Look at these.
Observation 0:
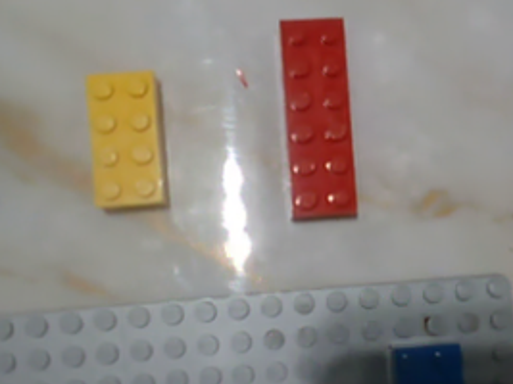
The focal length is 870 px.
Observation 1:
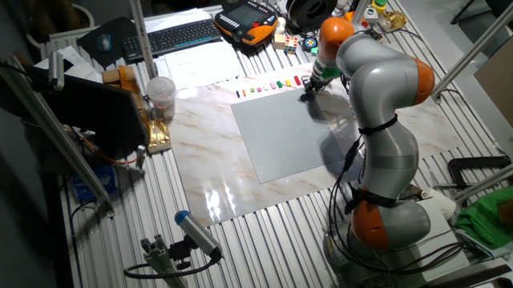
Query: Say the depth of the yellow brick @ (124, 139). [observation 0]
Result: 21.3 cm
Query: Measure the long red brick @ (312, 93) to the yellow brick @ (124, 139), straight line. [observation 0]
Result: 4.7 cm
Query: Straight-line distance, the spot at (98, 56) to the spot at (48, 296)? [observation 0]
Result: 6.1 cm
